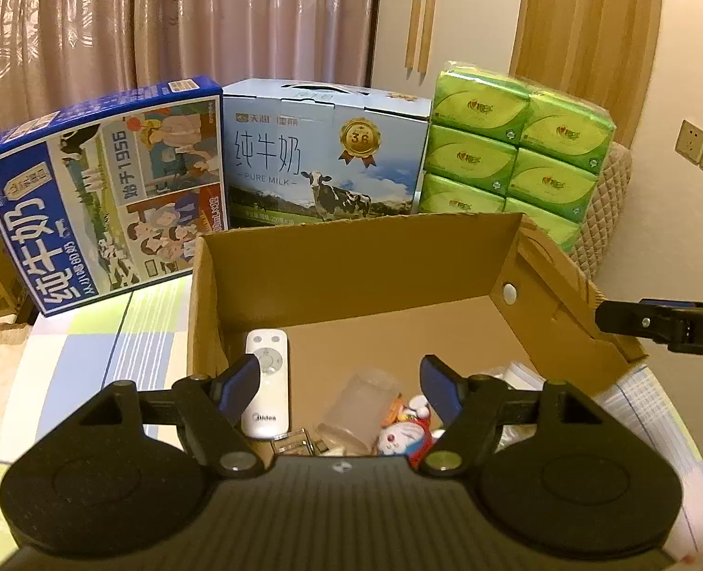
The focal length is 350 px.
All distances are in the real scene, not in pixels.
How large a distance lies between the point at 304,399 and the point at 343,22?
51.62 inches

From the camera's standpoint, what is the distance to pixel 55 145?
8.66 inches

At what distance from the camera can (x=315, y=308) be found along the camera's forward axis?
35.8 centimetres

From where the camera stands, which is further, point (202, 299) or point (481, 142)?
point (481, 142)

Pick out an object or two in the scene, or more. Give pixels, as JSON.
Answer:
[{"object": "white remote control", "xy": [266, 384]}, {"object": "clear plastic cup", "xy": [360, 407]}]

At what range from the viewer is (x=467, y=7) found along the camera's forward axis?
0.549m

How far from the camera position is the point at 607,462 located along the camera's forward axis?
1.97 inches

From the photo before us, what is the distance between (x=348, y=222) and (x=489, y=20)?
58.3cm

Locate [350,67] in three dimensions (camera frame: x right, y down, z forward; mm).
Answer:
(2, -830, 1154)

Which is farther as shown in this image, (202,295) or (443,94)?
(443,94)

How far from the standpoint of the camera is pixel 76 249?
0.979 feet

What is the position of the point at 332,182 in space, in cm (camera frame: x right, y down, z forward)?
(-2.2, -12.4, 40.9)

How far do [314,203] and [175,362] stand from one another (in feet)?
0.833

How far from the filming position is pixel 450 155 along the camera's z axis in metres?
0.472

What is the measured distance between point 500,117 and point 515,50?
22.4 cm

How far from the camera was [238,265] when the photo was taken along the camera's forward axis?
0.292m

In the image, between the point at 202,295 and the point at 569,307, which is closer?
the point at 202,295

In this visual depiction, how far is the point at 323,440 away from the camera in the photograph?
0.281 m
